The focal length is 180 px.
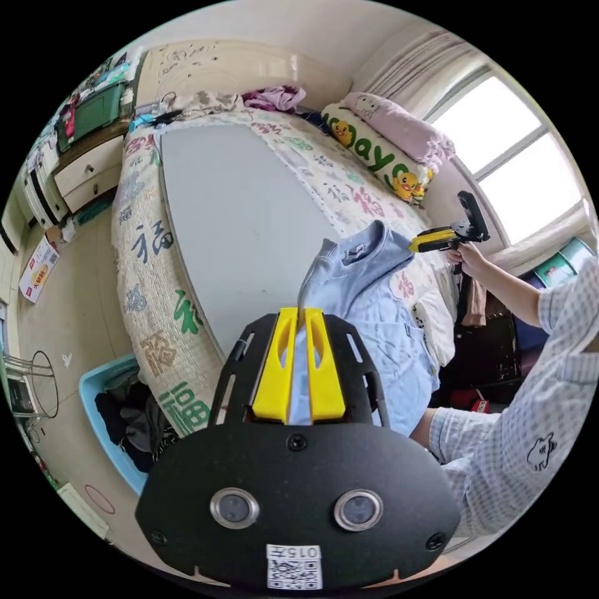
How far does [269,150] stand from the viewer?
0.559 metres

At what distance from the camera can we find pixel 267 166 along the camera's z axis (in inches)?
20.07

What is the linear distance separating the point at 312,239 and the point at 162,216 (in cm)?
41.3

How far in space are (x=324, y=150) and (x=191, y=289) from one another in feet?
3.378

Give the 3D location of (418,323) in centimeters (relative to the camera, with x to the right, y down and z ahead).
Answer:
(45.4, 6.8, 58.5)

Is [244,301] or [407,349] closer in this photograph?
[244,301]

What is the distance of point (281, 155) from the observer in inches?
22.96

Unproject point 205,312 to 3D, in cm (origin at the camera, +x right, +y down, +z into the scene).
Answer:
(-18.0, 1.3, 30.1)

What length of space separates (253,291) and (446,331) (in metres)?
0.830

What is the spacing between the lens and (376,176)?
922mm

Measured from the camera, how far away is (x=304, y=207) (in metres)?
0.500

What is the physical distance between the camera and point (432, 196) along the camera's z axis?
1.092 m

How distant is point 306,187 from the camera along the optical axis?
54.9cm

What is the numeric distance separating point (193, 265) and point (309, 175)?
58.4 cm

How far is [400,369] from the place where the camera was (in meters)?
0.453

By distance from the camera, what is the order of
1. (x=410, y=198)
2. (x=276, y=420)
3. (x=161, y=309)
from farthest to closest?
(x=410, y=198)
(x=161, y=309)
(x=276, y=420)

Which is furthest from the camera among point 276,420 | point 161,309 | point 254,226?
point 254,226

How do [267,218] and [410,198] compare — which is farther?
[410,198]

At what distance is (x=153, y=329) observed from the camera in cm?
26.8

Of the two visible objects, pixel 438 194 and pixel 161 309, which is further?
pixel 438 194

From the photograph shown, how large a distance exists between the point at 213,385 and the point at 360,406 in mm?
309

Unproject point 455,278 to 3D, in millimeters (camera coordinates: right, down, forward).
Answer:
(849, -149, 730)

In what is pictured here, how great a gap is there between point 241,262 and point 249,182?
0.300 metres
